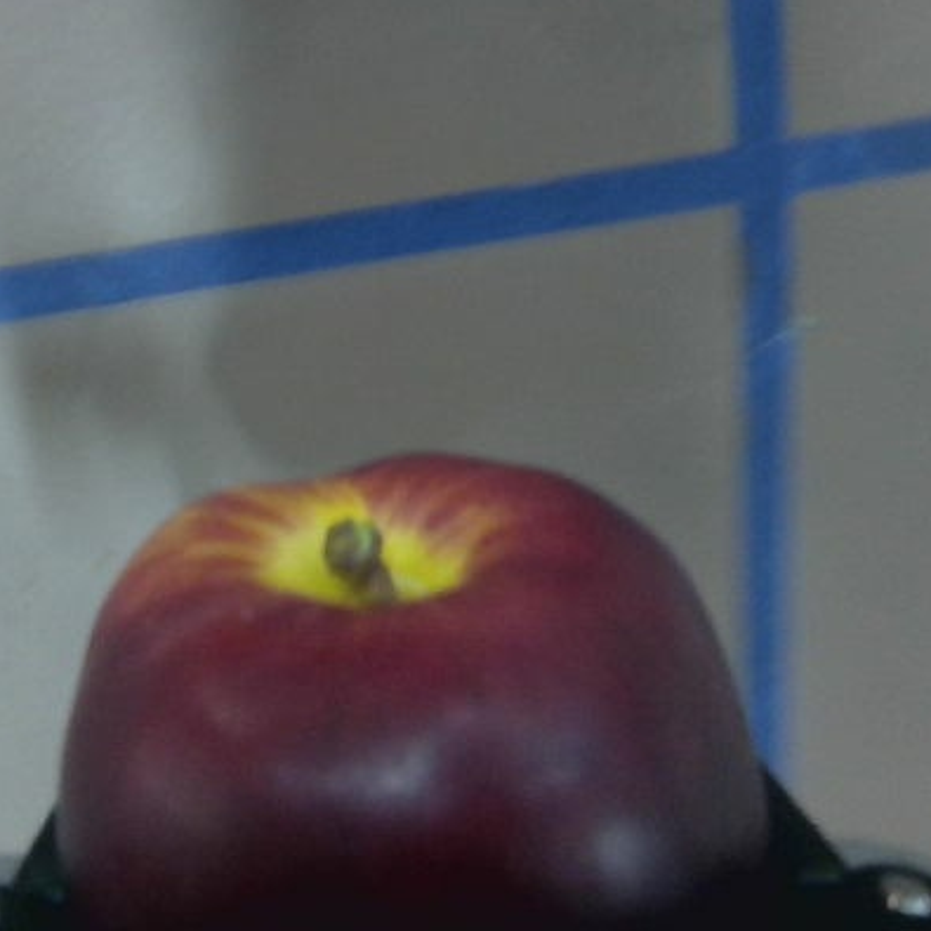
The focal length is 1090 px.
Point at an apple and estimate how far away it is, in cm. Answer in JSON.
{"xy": [406, 689], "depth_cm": 12.5}
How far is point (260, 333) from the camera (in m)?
0.218
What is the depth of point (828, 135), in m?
0.215
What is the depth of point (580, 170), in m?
0.214
